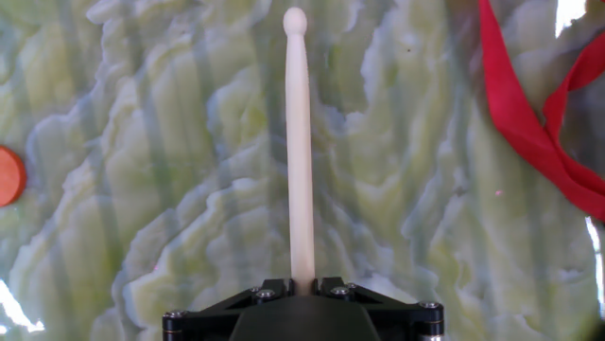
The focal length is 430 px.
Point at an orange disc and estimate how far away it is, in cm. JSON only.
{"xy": [13, 175], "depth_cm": 27.6}
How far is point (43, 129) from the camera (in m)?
0.280
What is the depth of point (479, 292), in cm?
29.2
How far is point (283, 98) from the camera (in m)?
0.280
